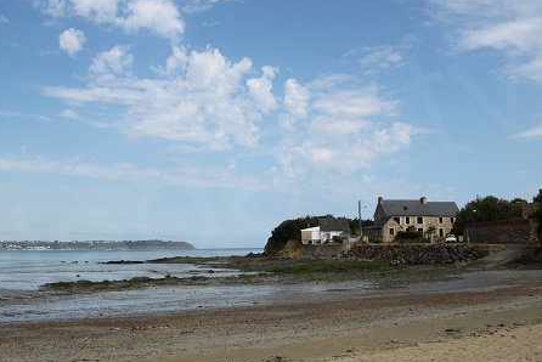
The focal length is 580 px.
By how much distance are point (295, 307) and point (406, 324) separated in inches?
302

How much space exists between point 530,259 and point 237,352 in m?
41.4

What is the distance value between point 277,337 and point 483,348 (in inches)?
230

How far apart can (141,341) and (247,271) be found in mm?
46858

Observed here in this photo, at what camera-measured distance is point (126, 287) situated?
4089 cm

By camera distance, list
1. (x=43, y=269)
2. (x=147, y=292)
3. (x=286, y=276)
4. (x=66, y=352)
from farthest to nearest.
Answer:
1. (x=43, y=269)
2. (x=286, y=276)
3. (x=147, y=292)
4. (x=66, y=352)

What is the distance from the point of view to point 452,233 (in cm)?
8054

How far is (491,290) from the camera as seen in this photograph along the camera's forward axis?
28.5 metres

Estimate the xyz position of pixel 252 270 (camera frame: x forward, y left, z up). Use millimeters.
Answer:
(63435, 2080, -9829)

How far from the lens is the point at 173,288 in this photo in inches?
1571

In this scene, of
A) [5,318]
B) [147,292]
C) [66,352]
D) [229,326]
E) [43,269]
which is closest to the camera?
[66,352]

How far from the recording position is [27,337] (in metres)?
16.9

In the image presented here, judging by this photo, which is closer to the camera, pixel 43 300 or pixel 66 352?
pixel 66 352

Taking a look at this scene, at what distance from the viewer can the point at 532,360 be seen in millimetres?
9853

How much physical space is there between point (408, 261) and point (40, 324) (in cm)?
4745

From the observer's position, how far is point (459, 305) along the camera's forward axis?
22.1 metres

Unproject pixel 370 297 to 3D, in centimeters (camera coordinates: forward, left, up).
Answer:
(2819, -479, -564)

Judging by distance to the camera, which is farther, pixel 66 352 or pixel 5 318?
pixel 5 318

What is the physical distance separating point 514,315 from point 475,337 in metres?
5.29

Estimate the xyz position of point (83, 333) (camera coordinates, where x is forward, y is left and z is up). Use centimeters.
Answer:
(1753, 578, -470)

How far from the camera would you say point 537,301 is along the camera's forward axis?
21600 millimetres

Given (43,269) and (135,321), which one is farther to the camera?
(43,269)

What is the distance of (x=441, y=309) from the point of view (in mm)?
21174
